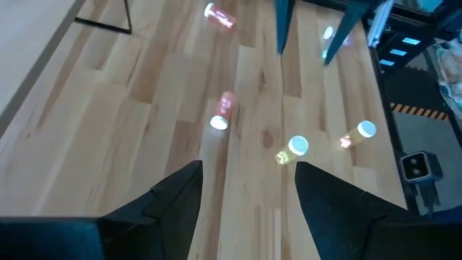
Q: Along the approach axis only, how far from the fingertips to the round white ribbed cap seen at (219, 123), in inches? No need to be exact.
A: Approximately 10 in.
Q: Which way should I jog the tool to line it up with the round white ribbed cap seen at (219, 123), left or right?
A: My answer: left.
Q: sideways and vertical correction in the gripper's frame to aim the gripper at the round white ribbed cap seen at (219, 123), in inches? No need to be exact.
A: Go 1 in left and 2 in down.
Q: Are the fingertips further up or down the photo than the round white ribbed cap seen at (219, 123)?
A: The fingertips are further down in the photo.
